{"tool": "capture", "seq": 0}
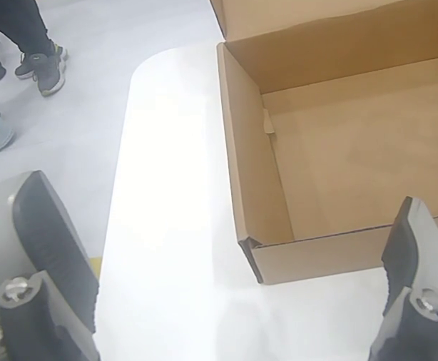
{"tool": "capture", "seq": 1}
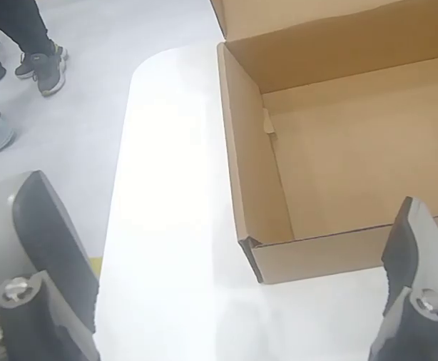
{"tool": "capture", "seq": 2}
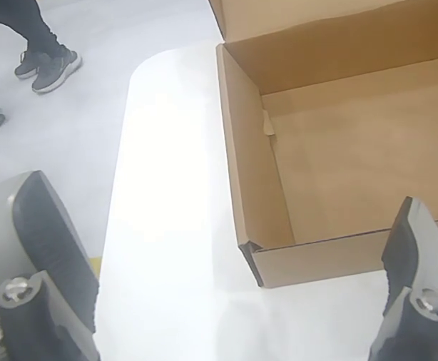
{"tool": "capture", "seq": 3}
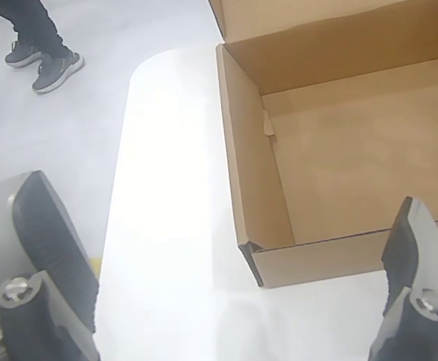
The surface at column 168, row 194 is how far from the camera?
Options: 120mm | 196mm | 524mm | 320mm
320mm
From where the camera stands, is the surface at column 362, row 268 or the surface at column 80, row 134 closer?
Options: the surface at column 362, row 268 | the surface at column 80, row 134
the surface at column 362, row 268
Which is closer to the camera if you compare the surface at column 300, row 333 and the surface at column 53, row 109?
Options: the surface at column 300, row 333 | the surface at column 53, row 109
the surface at column 300, row 333
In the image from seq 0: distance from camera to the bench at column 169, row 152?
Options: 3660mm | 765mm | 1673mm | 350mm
350mm
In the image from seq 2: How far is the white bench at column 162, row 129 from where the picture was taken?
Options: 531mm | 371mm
371mm
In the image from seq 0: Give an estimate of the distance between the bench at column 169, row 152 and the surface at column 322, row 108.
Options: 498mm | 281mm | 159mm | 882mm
159mm
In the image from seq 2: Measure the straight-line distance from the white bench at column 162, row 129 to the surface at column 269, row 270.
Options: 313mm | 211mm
211mm
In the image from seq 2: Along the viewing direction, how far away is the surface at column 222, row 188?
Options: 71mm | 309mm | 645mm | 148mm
309mm
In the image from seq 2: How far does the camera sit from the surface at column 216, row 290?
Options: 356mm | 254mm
254mm
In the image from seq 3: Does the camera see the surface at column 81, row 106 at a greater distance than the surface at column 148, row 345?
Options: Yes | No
Yes
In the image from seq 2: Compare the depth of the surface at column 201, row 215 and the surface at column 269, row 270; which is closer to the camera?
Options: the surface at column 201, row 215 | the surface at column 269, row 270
the surface at column 269, row 270
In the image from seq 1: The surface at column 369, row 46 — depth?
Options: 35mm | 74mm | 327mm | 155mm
327mm
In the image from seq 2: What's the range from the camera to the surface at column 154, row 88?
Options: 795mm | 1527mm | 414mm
414mm
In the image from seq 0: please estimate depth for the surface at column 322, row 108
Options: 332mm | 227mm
332mm
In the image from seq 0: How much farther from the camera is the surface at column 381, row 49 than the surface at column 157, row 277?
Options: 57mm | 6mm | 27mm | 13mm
57mm
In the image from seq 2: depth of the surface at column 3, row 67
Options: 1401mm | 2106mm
2106mm
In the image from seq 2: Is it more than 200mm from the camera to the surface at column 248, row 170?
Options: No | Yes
Yes
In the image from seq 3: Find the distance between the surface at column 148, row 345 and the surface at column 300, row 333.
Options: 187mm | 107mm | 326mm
107mm
